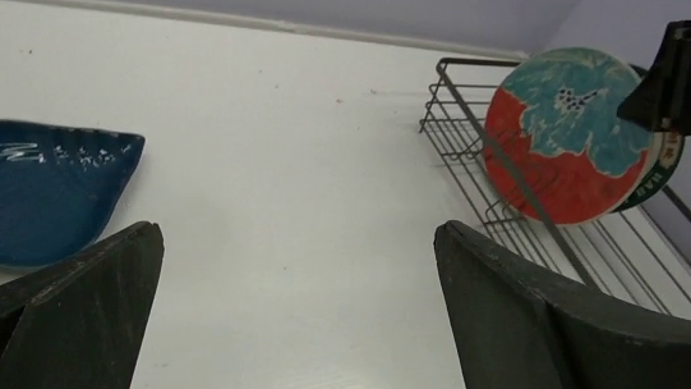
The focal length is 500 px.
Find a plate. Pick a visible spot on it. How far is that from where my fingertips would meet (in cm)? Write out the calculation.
Where the fingertips would meet: pixel (298, 229), depth ≈ 14.9 cm
Plate: pixel (579, 158), depth ≈ 57.7 cm
Forward = object depth - fingertip depth = 57.7 - 14.9 = 42.8 cm
Right of the fingertips ≈ 30.9 cm
Down from the fingertips ≈ -3.6 cm
Straight-line distance = sqrt(forward^2 + right^2 + down^2) = sqrt(42.8^2 + 30.9^2 + (-3.6)^2) = 52.9 cm
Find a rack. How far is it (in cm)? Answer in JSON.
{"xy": [618, 254], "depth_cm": 68.5}
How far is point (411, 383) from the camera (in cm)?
45.0
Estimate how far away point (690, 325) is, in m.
0.07
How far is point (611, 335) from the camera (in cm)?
6.5
